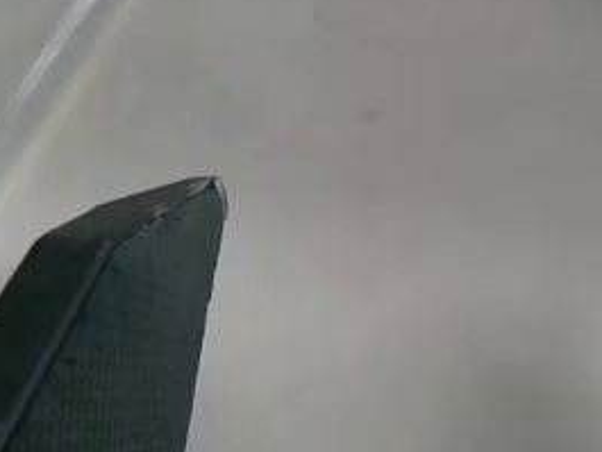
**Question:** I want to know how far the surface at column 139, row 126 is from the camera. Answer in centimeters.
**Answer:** Roughly 16 cm.

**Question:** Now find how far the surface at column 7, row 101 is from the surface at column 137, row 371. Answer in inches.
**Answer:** Roughly 4 in.

